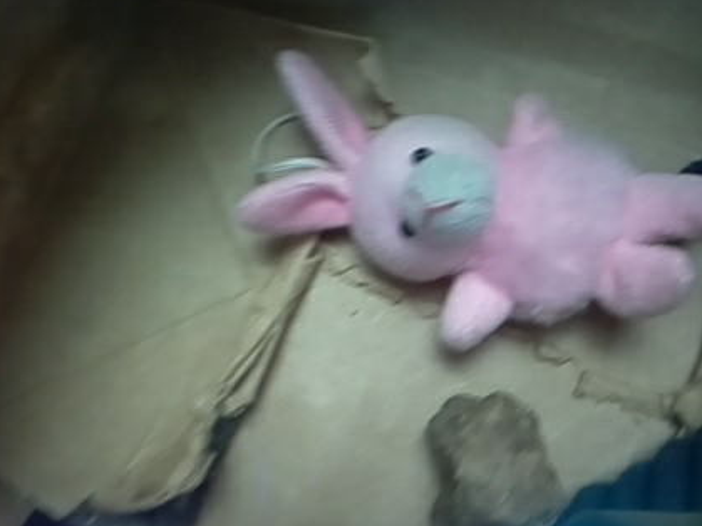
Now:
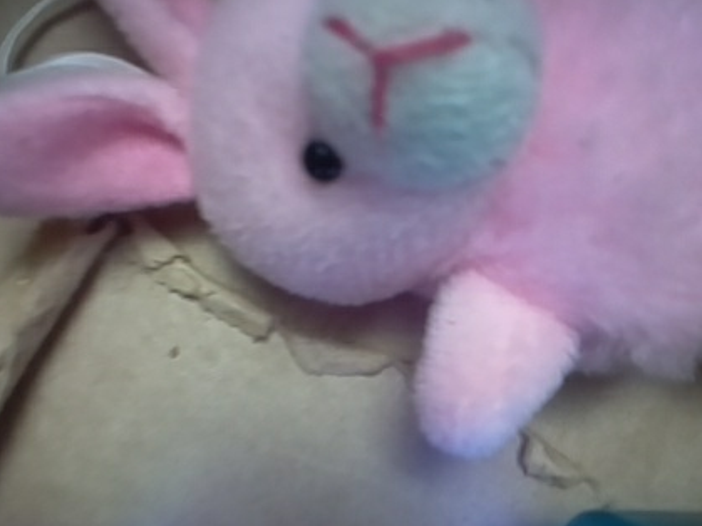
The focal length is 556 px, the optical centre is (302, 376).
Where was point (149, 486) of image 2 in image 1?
[347, 379]
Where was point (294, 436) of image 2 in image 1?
[417, 350]
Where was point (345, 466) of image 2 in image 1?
[444, 362]
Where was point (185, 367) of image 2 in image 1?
[360, 320]
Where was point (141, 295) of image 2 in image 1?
[336, 286]
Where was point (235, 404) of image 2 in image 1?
[387, 336]
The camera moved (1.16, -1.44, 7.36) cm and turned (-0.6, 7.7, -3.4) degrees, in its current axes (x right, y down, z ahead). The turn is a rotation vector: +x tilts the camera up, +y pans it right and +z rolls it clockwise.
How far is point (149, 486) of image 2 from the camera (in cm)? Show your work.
Same point in image 1: (347, 379)
Lens distortion: small
Corrected for the turn = (347, 379) rotated by (0.6, -7.7, 3.4) degrees = (272, 374)
Disparity in x = 272 - 149 = 123 px
Pixels from centre = 272 - 302 = -30 px
Depth = (focal length × move right - pixels from centre × move ahead) / disparity = (556 × 1.16 - (-30) × 7.36) / 123 = (644.96 - (-220.8)) / 123 = 865.76 / 123 = 7.0 cm
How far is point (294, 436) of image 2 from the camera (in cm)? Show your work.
Same point in image 1: (417, 350)
Lens distortion: small
Corrected for the turn = (417, 350) rotated by (0.6, -7.7, 3.4) degrees = (342, 349)
Disparity in y = 349 - 436 = -87 px
Pixels from centre = 349 - 376 = -27 px
Depth = (focal length × move down - pixels from centre × move ahead) / disparity = (556 × (-1.44) - (-27) × 7.36) / (-87) = (-800.64 - (-198.72)) / (-87) = -601.92 / (-87) = 6.9 cm
